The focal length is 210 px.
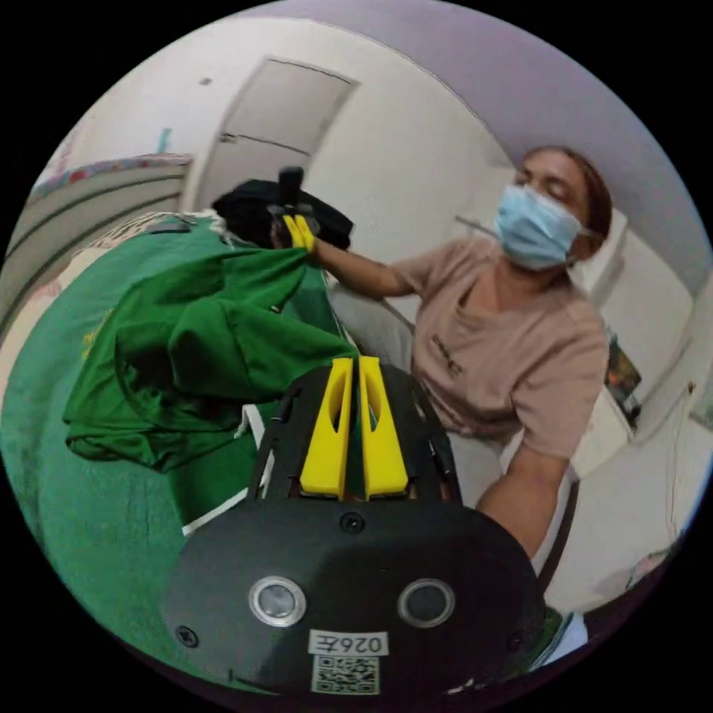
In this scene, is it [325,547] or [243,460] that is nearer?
[325,547]

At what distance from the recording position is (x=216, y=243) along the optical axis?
658 mm

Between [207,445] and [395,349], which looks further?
[395,349]

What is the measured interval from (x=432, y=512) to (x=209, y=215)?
4.858 feet

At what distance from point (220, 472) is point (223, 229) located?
3.298ft

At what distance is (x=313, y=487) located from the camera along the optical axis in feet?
0.199

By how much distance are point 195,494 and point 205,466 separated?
1.75 inches

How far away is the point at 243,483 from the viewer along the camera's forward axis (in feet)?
0.768

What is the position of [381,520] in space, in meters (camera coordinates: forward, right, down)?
(0.047, 0.006, 0.043)

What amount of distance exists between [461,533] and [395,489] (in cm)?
2.6

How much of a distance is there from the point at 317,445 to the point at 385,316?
600 millimetres

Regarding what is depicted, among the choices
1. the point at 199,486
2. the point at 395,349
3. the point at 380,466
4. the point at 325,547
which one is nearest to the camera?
the point at 325,547

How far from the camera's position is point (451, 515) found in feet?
0.155

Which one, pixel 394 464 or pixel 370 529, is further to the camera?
pixel 394 464

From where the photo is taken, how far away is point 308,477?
6.3cm

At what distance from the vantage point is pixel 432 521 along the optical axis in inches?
1.81

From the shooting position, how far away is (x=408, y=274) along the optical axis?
55.0 centimetres

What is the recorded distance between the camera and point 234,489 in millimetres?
224

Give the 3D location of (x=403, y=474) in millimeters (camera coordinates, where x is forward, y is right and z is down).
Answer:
(66, 15, 38)

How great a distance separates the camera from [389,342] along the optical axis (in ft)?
2.097

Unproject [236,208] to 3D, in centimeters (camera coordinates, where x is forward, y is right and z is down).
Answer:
(64.8, -53.0, -66.3)

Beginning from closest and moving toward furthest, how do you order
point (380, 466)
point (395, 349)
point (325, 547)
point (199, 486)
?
point (325, 547) < point (380, 466) < point (199, 486) < point (395, 349)

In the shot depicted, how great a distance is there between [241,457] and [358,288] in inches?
20.80
